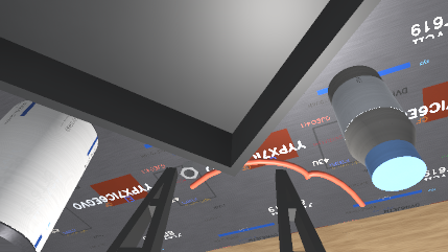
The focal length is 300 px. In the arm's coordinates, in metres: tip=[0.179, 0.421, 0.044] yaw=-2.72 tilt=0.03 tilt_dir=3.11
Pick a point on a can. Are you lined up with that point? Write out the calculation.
Can: at (4, 193)
Where the gripper would land: (234, 48)
Error right in the picture ≈ -0.137 m
Error up in the picture ≈ -0.053 m
Picture right, in the arm's axes = (cos(yaw), sin(yaw)) = (cos(-2.72), sin(-2.72)) = (-0.912, -0.409)
Picture up, in the arm's axes = (-sin(yaw), cos(yaw)) = (0.409, -0.912)
Move = error right · picture right + error up · picture up = -0.137 · (-0.912, -0.409) + (-0.053) · (0.409, -0.912) = (0.103, 0.104) m
New position = tip + move = (0.179, 0.421) + (0.103, 0.104) = (0.282, 0.525) m
Distance to move = √(0.103² + 0.104²) = 0.146 m
Lined up (within 0.02 m)? 0.146 ≥ 0.02, so no
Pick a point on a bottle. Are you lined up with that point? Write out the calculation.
Bottle: at (376, 127)
Where the gripper would land: (234, 48)
Error right in the picture ≈ 0.087 m
Error up in the picture ≈ -0.020 m
Picture right, in the arm's axes = (cos(yaw), sin(yaw)) = (cos(-2.72), sin(-2.72)) = (-0.912, -0.409)
Picture up, in the arm's axes = (-sin(yaw), cos(yaw)) = (0.409, -0.912)
Move = error right · picture right + error up · picture up = 0.087 · (-0.912, -0.409) + (-0.020) · (0.409, -0.912) = (-0.088, -0.017) m
New position = tip + move = (0.179, 0.421) + (-0.088, -0.017) = (0.091, 0.404) m
Distance to move = √((-0.088)² + (-0.017)²) = 0.090 m
Lined up (within 0.02 m)? 0.090 ≥ 0.02, so no
